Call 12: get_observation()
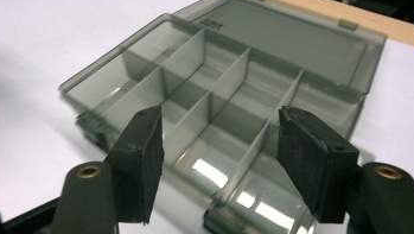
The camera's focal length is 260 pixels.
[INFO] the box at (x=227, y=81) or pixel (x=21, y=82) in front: the box at (x=227, y=81)
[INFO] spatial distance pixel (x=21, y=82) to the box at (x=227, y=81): 20.7 centimetres
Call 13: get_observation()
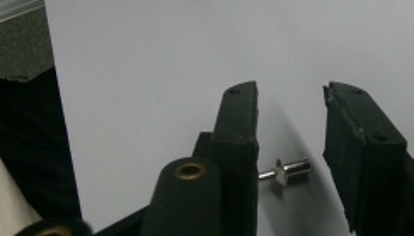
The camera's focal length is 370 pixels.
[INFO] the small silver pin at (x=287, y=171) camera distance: 11.8 centimetres
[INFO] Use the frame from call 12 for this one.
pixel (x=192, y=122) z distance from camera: 19.3 centimetres
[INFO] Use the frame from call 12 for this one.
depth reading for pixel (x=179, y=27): 25.8 centimetres
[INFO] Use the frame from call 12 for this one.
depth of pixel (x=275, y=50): 27.6 centimetres
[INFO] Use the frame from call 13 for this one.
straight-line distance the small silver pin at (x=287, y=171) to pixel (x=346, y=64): 4.8 centimetres
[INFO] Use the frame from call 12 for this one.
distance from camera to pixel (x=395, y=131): 22.4 centimetres
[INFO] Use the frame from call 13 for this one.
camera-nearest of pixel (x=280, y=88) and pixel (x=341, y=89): pixel (x=341, y=89)
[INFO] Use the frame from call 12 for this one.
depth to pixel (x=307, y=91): 22.5 centimetres
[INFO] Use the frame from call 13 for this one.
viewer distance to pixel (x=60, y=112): 25.1 centimetres
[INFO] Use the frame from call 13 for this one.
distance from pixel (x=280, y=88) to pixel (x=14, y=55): 115.8 centimetres
